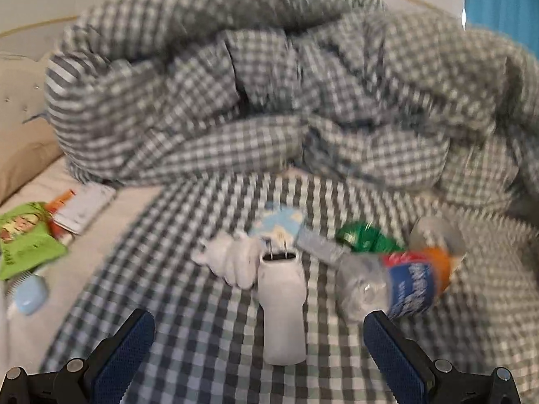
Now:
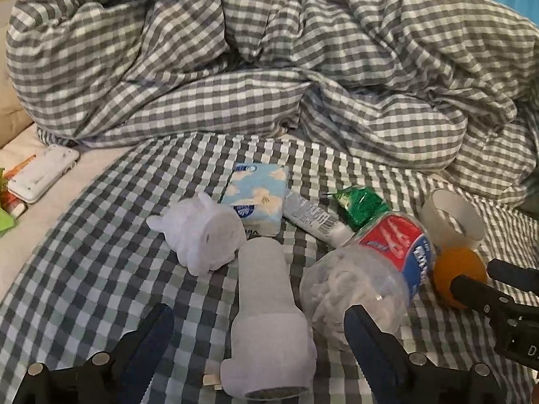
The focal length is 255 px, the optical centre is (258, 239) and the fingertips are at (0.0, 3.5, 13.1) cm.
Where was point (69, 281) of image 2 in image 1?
[131, 295]
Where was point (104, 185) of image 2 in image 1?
[149, 220]
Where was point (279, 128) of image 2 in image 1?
[286, 166]
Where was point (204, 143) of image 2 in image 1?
[226, 182]
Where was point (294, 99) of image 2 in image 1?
[297, 141]
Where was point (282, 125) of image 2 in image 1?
[288, 162]
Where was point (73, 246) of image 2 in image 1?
[130, 269]
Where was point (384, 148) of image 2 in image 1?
[374, 177]
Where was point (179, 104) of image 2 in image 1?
[203, 150]
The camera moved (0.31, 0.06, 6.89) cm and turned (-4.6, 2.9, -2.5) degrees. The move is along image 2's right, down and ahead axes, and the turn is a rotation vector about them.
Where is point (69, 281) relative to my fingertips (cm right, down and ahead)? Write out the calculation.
Match in image 1: (131, 295)
Lens distortion: too large to triangulate
Estimated depth ~ 14.5 cm
Right of the camera ~ -13.6 cm
Down from the camera ~ 3.0 cm
Offset = (right, down, depth) - fingertips = (-13.6, 3.0, 14.5) - (0.0, 3.5, 13.1) = (-13.6, -0.5, 1.4) cm
Between the fingers? no
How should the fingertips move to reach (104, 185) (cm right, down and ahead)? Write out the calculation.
Match in image 1: (149, 220)
Lens distortion: too large to triangulate
Estimated depth ~ 21.5 cm
Right of the camera ~ -15.2 cm
Down from the camera ~ -5.4 cm
Offset = (right, down, depth) - fingertips = (-15.2, -5.4, 21.5) - (0.0, 3.5, 13.1) = (-15.2, -8.9, 8.4) cm
Between the fingers? no
